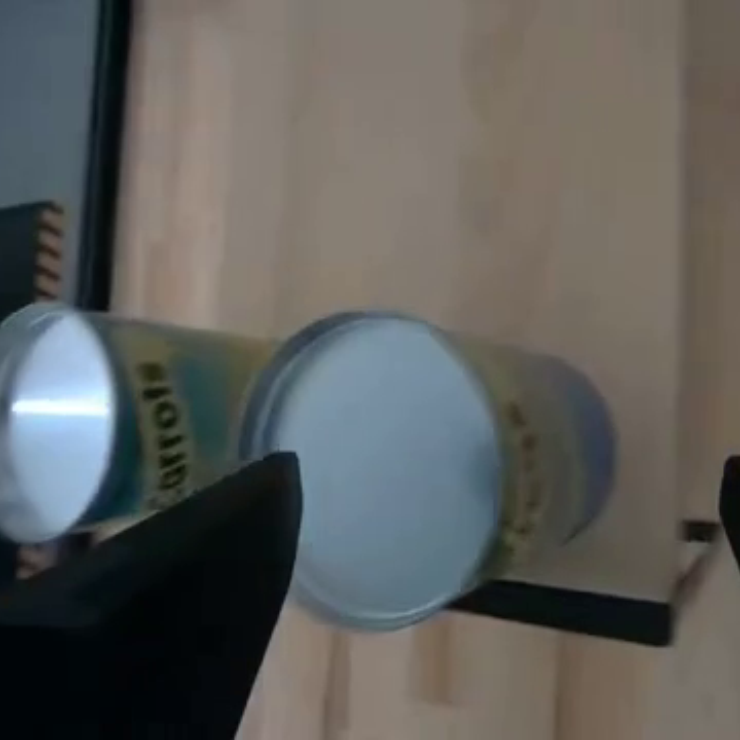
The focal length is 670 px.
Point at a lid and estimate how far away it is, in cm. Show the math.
Position in the image: (38, 403)
Opposite edges: (38, 305), (38, 541)
Apparent size = 541 - 305 = 236 px
Actual size: about 6.8 cm
Distance from the camera = focal length * actual size / apparent size = 670 * 6.8 / 236 = 19.3 cm
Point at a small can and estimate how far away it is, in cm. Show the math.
Position in the image: (105, 393)
Opposite edges: (91, 525), (128, 319)
Apparent size = sqrt((128 - 91)^2 + (525 - 319)^2) = 209 px
Actual size: about 5.9 cm
Distance from the camera = focal length * actual size / apparent size = 670 * 5.9 / 209 = 18.9 cm
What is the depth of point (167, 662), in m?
0.07
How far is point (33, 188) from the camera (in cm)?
57.5
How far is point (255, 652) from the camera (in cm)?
8.8
